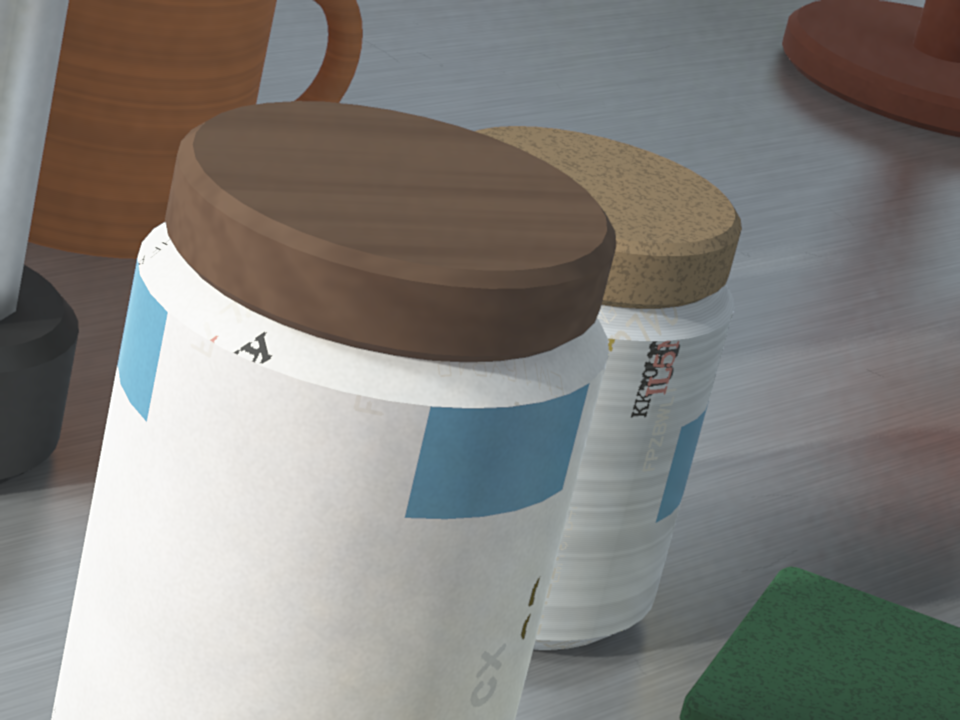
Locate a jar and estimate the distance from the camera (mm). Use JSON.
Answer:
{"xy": [340, 426], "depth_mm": 445}

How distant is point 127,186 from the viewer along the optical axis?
0.799 m

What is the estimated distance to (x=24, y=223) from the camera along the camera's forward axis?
666 millimetres

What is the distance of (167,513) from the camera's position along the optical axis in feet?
1.513

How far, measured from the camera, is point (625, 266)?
2.036 ft

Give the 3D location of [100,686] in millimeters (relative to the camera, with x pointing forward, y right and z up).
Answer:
(479, -60, -52)

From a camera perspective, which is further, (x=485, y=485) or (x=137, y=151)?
(x=137, y=151)

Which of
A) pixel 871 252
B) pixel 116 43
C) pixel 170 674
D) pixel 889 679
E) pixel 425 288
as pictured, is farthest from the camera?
pixel 871 252

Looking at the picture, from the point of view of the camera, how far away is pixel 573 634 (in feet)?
2.148

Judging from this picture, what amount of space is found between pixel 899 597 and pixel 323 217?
31.1cm

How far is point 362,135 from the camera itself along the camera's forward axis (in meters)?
0.484

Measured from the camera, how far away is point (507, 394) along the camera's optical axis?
0.451 m

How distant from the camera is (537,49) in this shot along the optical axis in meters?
1.057

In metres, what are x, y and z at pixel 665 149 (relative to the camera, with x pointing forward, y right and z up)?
(0.988, 0.060, 0.068)

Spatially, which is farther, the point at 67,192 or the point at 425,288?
the point at 67,192

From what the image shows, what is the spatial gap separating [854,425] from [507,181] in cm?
35.0

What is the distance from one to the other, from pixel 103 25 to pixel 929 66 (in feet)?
1.335
